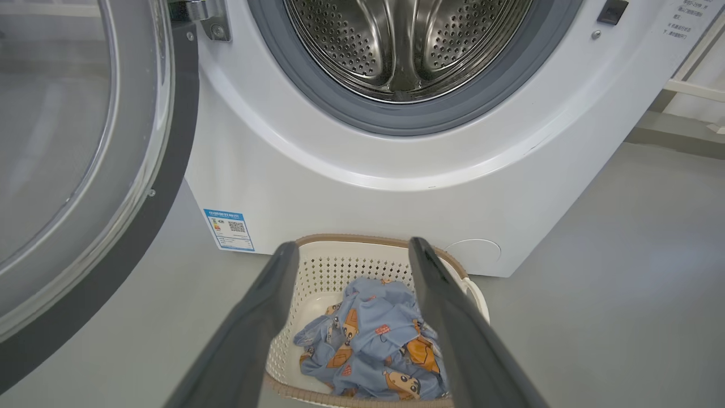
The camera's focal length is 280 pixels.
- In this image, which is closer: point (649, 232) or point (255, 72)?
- point (255, 72)
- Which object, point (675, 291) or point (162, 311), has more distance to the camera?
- point (675, 291)
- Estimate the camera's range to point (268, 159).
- 35.8 centimetres
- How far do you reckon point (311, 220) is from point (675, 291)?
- 74.5 centimetres
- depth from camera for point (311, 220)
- 43.6 centimetres
